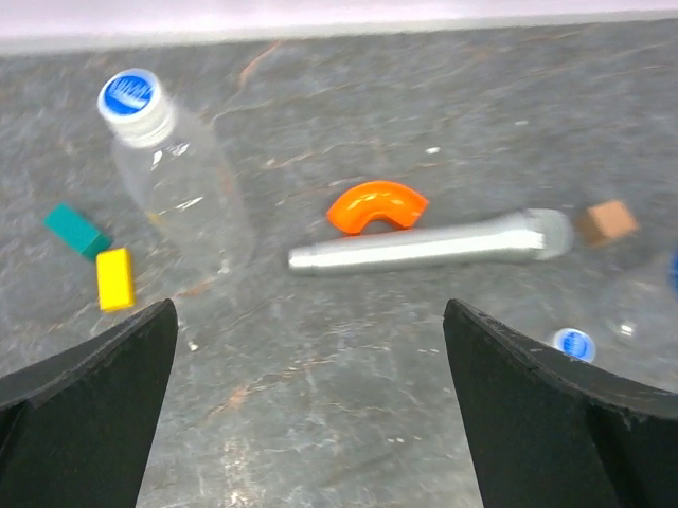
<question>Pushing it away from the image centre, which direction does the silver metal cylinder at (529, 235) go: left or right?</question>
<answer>Right</answer>
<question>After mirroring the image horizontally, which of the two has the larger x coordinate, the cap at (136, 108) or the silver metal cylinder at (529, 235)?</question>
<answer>The cap</answer>
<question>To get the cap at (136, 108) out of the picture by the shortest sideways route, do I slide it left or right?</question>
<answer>Left</answer>
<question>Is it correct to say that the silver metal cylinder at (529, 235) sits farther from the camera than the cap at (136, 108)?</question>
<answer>Yes</answer>
